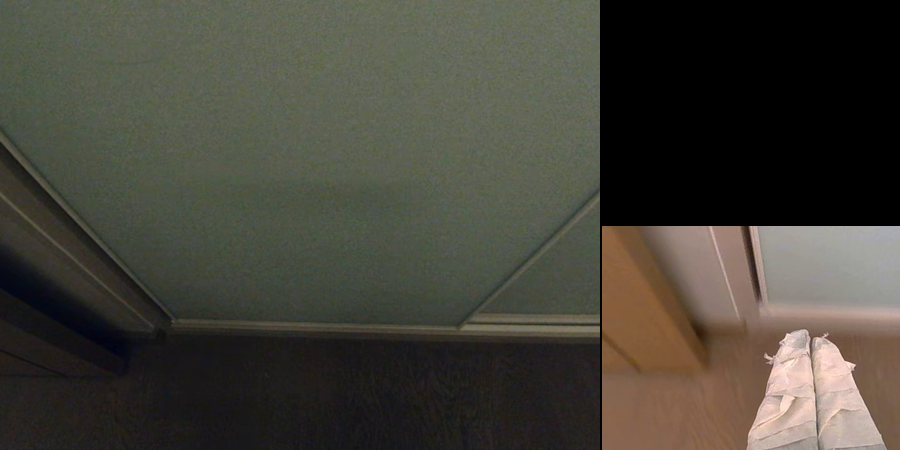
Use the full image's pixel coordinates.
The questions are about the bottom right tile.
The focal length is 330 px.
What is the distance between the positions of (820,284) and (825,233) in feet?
0.457

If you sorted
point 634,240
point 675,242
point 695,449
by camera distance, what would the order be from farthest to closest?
1. point 695,449
2. point 675,242
3. point 634,240

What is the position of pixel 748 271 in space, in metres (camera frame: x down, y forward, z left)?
(-0.126, 0.639, 0.003)

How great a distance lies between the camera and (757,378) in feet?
2.540

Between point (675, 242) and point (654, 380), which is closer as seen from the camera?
point (675, 242)

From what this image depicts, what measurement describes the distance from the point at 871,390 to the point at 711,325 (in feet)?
1.305

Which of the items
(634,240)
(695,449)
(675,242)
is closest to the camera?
(634,240)

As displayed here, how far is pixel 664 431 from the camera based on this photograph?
2.439 ft

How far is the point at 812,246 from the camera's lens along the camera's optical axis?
582 mm

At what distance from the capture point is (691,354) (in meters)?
0.687

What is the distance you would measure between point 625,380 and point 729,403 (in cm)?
26.5

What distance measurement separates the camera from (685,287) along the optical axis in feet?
2.221

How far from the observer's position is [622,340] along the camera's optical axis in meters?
0.649

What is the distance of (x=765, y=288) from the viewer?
0.708m

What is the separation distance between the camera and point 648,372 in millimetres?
817

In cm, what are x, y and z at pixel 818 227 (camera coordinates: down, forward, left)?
(-18.0, 54.4, -11.2)

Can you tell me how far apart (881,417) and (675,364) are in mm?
466

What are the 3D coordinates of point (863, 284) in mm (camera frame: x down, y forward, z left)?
(-108, 664, -230)

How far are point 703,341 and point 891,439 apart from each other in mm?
491

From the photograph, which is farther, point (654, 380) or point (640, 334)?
point (654, 380)

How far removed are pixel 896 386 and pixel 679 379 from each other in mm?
504

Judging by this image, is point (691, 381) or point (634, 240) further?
point (691, 381)

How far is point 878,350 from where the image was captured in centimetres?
76.8
